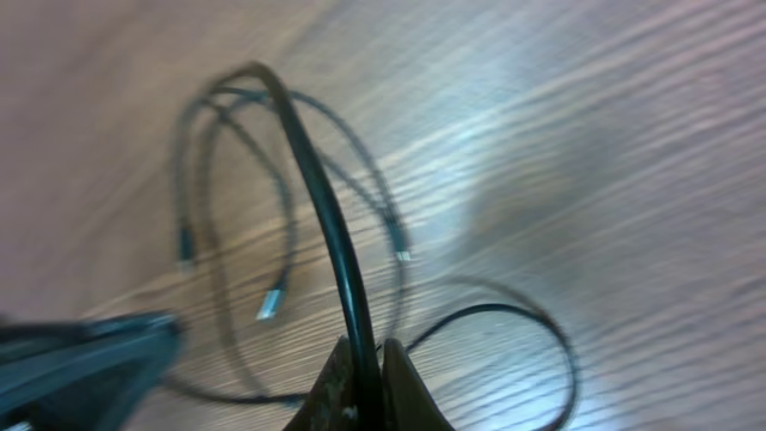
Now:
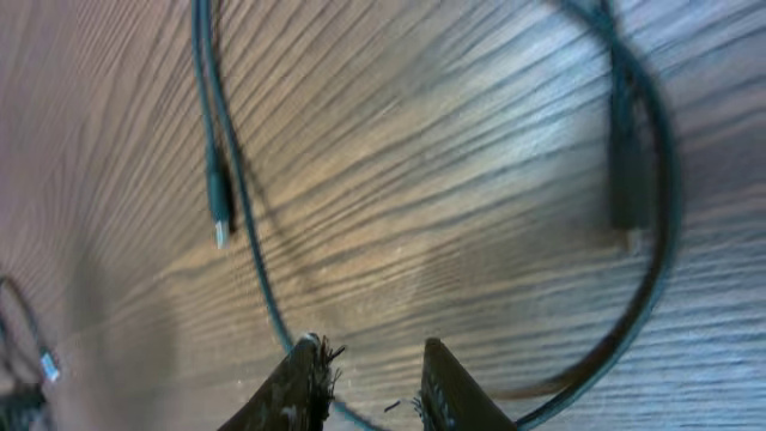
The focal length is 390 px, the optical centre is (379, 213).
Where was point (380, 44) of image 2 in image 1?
[284, 179]
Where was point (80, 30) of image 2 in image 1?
[74, 129]
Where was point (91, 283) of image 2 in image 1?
[44, 307]
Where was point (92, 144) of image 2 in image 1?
[70, 203]
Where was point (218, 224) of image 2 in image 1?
[179, 263]
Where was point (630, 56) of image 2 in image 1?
[375, 200]
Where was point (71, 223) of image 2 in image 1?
[29, 260]
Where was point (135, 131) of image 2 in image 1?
[117, 199]
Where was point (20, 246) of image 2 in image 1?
out of view
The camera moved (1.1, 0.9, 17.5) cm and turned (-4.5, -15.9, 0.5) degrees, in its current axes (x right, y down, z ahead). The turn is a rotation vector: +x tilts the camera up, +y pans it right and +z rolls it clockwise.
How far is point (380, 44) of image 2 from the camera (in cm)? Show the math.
Same point in image 1: (284, 179)
Lens distortion: small
Without the rotation = (284, 179) rotated by (4.5, 15.9, -0.5) degrees = (393, 149)
Disparity in y = 149 - 44 = 105 px
Pixels from centre = 149 - 213 = -64 px
Depth = (focal length · move down - pixels from centre · move ahead) / disparity = (390 · 0.9 - (-64) · 17.5) / 105 = (351 - (-1120)) / 105 = 1471 / 105 = 14.0 cm
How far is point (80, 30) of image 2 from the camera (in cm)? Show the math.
Same point in image 1: (74, 129)
Lens distortion: small
Without the rotation = (74, 129) rotated by (4.5, 15.9, -0.5) degrees = (216, 113)
Disparity in x = 216 - 80 = 136 px
Pixels from centre = 216 - 379 = -163 px
Depth = (focal length · move right - pixels from centre · move ahead) / disparity = (390 · 1.1 - (-163) · 17.5) / 136 = (429 - (-2852.5)) / 136 = 3281.5 / 136 = 24.1 cm
